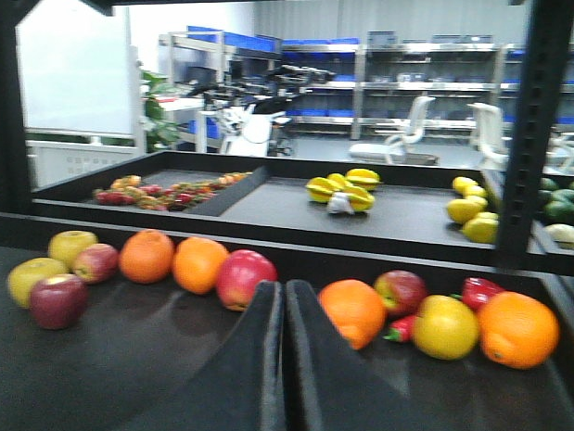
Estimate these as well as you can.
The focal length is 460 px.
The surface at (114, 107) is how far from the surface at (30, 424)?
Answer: 1321 millimetres.
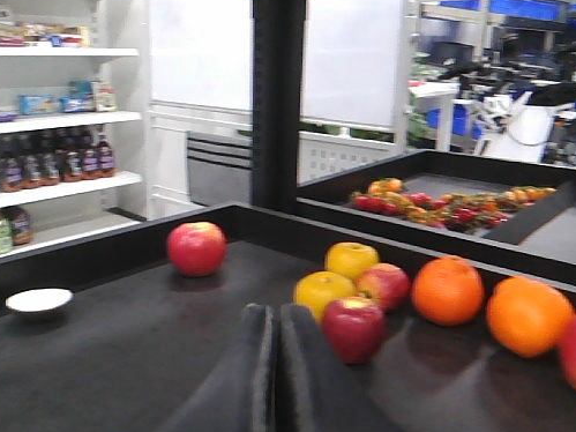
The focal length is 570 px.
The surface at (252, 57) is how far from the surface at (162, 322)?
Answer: 542 millimetres.
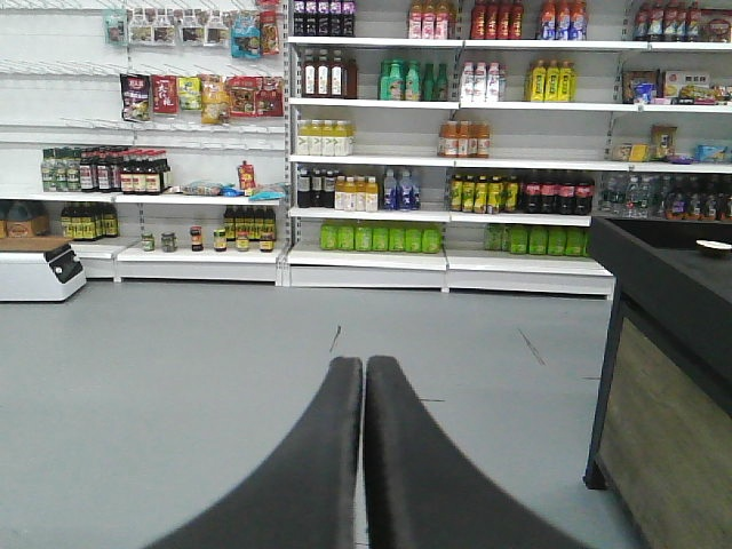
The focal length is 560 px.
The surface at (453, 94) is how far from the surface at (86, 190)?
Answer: 2083 millimetres.
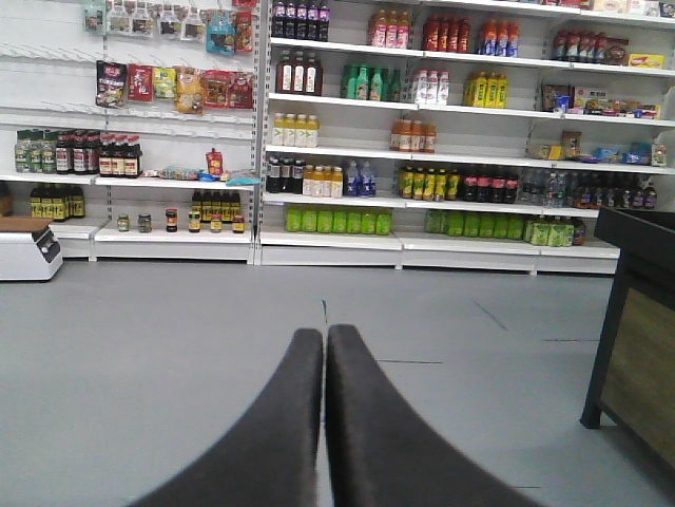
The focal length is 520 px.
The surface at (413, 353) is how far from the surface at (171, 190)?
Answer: 1883 millimetres.
